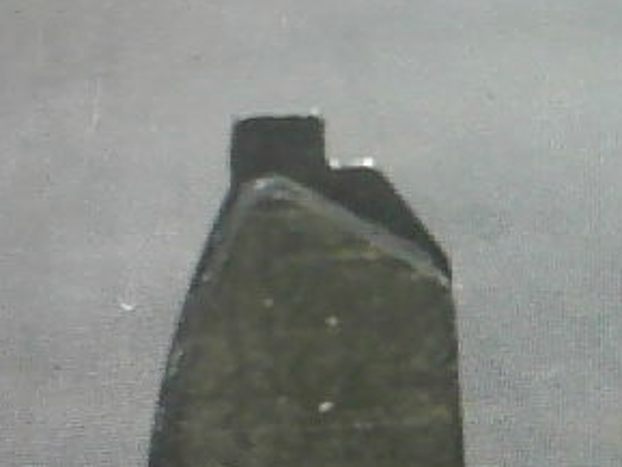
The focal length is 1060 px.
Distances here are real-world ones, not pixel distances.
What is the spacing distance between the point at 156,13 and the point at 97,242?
0.833 feet

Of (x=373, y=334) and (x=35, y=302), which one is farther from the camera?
(x=35, y=302)

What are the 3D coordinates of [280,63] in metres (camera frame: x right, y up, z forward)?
(-0.019, 0.107, 0.676)

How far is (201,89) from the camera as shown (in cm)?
64.9

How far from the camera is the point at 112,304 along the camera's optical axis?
49.1cm

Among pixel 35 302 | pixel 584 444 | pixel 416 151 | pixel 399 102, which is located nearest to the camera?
pixel 584 444

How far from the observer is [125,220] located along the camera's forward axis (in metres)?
0.543

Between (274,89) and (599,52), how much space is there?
213mm

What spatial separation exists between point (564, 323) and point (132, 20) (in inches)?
14.99

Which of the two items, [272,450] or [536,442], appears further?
[536,442]

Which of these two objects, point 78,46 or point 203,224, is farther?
point 78,46

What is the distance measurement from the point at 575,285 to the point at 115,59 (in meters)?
0.332

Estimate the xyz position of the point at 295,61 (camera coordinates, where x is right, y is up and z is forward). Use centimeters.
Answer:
(-1.0, 10.9, 67.9)

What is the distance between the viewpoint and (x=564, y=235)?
53.8cm

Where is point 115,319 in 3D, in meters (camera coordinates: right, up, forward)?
(-0.090, -0.039, 0.483)

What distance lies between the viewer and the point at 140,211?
0.548m

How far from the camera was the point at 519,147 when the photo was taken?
60.3 centimetres

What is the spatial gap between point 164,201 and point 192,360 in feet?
1.453

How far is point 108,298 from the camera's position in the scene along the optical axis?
19.45 inches

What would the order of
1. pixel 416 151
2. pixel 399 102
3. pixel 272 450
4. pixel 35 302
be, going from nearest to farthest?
pixel 272 450 → pixel 35 302 → pixel 416 151 → pixel 399 102

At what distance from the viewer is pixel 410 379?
0.121m

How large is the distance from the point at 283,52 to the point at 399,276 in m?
0.579

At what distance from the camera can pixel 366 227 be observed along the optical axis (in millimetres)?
122
